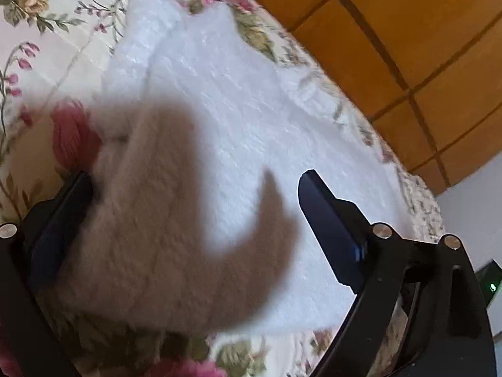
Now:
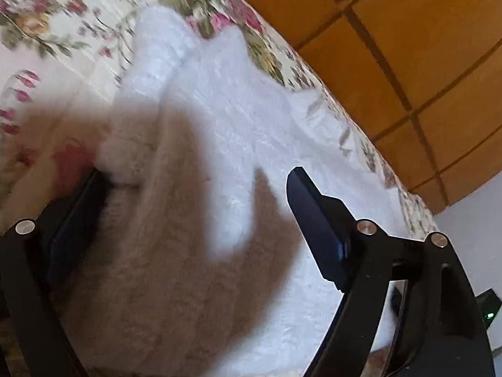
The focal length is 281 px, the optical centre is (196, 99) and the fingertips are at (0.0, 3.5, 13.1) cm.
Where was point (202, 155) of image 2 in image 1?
[189, 110]
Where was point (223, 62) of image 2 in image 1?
[209, 33]
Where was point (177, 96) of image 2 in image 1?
[164, 60]
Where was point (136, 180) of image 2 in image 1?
[124, 133]
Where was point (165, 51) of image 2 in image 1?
[154, 23]
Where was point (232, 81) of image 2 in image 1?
[219, 51]
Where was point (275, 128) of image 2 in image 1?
[263, 94]
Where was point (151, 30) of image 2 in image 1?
[141, 5]
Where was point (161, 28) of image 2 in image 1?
[151, 4]
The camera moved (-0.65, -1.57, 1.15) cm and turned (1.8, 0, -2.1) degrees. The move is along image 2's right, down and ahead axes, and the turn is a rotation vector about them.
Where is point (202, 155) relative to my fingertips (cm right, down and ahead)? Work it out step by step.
Same point in image 1: (189, 110)
Lens distortion: small
Corrected for the turn = (189, 110) rotated by (-1.8, 0, 2.1) degrees = (188, 119)
Disparity in y = 119 − 155 = -36 px
Pixels from centre = 119 − 99 = 20 px
Depth = (focal length × move down − pixels from centre × move ahead) / disparity = (281 × (-1.57) − 20 × 1.15) / (-36) = (-441.17 − 23) / (-36) = -464.17 / (-36) = 12.9 cm
Right of the camera = (x − centre x) × depth / focal length = (202 − 196) × 12.9 / 281 = 0.3 cm
Down from the camera = (y − centre y) × depth / focal length = (155 − 99) × 12.9 / 281 = 2.6 cm
From the fingertips = (right, down, depth) − fingertips = (0.3, 2.6, 12.9) − (0.0, 3.5, 13.1) = (0.3, -0.9, -0.2) cm
Between the fingers? yes
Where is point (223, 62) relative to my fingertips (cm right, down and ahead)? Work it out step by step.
Same point in image 1: (209, 33)
Lens distortion: too large to triangulate
Depth by eye ≈ 19.3 cm
Right of the camera = (x − centre x) × depth / focal length = (223 − 196) × 19.3 / 281 = 1.9 cm
Down from the camera = (y − centre y) × depth / focal length = (62 − 99) × 19.3 / 281 = -2.5 cm
From the fingertips = (right, down, depth) − fingertips = (1.9, -2.5, 19.3) − (0.0, 3.5, 13.1) = (1.9, -6.0, 6.2) cm
Between the fingers? no
